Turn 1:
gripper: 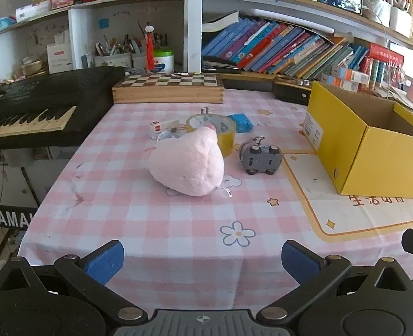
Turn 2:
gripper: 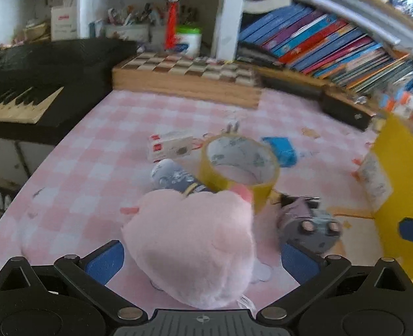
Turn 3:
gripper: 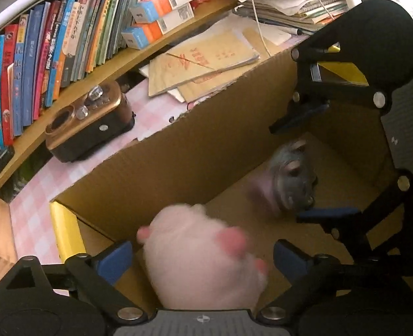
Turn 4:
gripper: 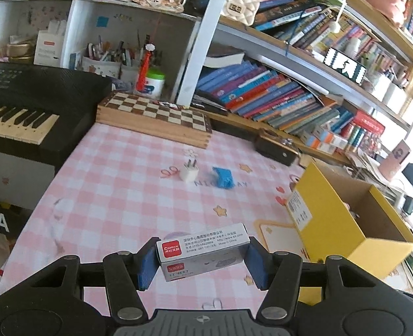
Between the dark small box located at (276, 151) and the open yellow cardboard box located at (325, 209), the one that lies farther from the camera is the dark small box.
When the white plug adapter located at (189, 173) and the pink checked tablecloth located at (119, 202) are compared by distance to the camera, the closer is the pink checked tablecloth.
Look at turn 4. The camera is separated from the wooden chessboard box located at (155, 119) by fifty-seven centimetres.
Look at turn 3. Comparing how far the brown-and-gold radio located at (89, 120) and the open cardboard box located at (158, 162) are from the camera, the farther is the brown-and-gold radio.
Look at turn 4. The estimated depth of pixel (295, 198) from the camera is fifty centimetres.
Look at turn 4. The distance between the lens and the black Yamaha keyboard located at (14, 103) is forty-six centimetres.
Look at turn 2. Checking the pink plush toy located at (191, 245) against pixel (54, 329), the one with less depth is pixel (54, 329).
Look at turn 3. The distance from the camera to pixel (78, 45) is thirty-eight centimetres.
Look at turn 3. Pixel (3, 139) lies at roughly thirty-six centimetres from the camera.
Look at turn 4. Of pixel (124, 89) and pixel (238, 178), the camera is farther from pixel (124, 89).
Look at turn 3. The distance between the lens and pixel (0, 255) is twenty-four centimetres.
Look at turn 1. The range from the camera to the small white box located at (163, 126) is forty-four centimetres.
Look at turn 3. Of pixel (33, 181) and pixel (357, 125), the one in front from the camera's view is pixel (357, 125).
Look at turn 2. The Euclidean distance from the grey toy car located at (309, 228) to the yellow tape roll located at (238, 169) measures thirteen centimetres.
